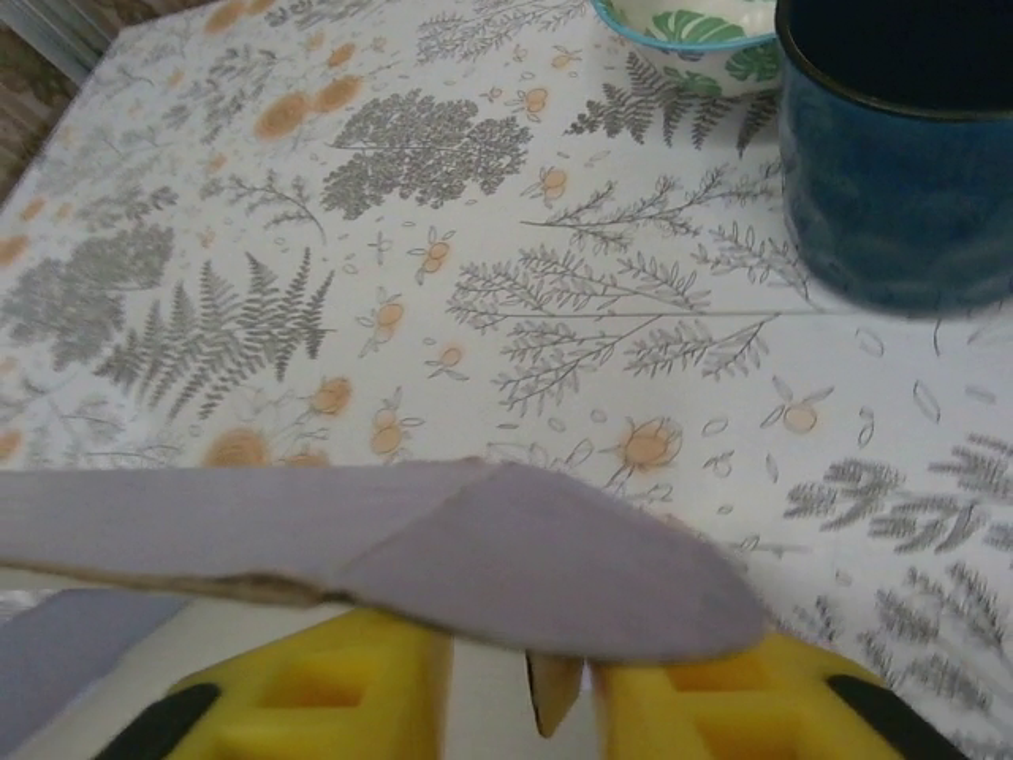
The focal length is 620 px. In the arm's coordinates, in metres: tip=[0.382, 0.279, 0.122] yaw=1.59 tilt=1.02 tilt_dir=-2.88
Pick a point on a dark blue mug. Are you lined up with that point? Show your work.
Dark blue mug: at (898, 86)
Where the gripper would land if it went straight down: (654, 673)
Gap right in the image ~ 0.105 m
Gap up in the image ~ 0.156 m
Image right, in the arm's axes = (cos(yaw), sin(yaw)) = (cos(1.59), sin(1.59)) = (-0.019, 1.000)
Image up, in the arm's axes = (-sin(yaw), cos(yaw)) = (-1.000, -0.019)
Move = gap right * image right + gap up * image up = 0.105 * (-0.019, 1.000) + 0.156 * (-1.000, -0.019) = (-0.158, 0.102) m
Goal = tip + move = (0.382, 0.279) + (-0.158, 0.102) = (0.224, 0.381) m
Distance to move = sqrt((-0.158)**2 + 0.102**2) = 0.188 m
Lined up (within 0.02 m)? 0.188 >= 0.02, so no
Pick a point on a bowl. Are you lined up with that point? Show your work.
Bowl: at (713, 48)
Where the gripper would land if it went straight down: (654, 673)
Gap right in the image ~ 0.055 m
Gap up in the image ~ 0.180 m
Image right, in the arm's axes = (cos(yaw), sin(yaw)) = (cos(1.59), sin(1.59)) = (-0.019, 1.000)
Image up, in the arm's axes = (-sin(yaw), cos(yaw)) = (-1.000, -0.019)
Move = gap right * image right + gap up * image up = 0.055 * (-0.019, 1.000) + 0.180 * (-1.000, -0.019) = (-0.181, 0.052) m
Goal = tip + move = (0.382, 0.279) + (-0.181, 0.052) = (0.201, 0.331) m
Distance to move = sqrt((-0.181)**2 + 0.052**2) = 0.188 m
Lined up (within 0.02 m)? 0.188 >= 0.02, so no
